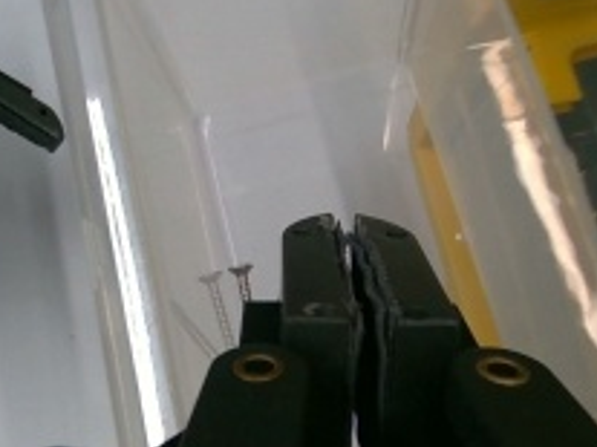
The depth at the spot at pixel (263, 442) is 0.06 meters.
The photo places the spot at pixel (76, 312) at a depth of 0.29 meters.
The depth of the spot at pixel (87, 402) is 0.28 meters.
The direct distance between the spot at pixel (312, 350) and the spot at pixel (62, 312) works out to 0.25 meters.
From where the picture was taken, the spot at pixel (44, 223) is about 0.31 meters away.
